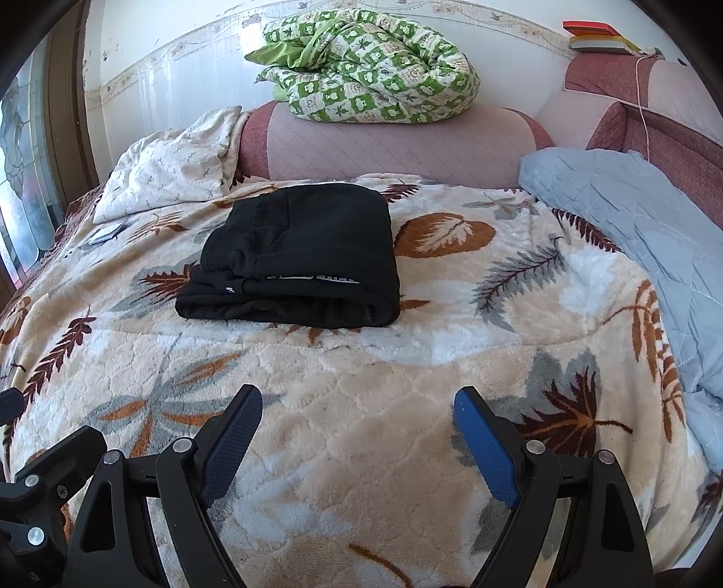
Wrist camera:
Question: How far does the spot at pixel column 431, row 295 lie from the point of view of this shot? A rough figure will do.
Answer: Depth: 24cm.

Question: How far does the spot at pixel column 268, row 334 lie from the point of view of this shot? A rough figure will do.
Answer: Depth: 20cm.

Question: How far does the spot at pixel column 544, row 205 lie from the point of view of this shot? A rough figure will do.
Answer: Depth: 38cm.

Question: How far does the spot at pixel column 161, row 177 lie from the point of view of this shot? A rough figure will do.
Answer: Depth: 44cm.

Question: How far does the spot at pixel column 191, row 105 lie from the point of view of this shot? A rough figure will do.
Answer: Depth: 65cm.

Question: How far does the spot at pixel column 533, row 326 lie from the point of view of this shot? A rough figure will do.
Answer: Depth: 20cm.

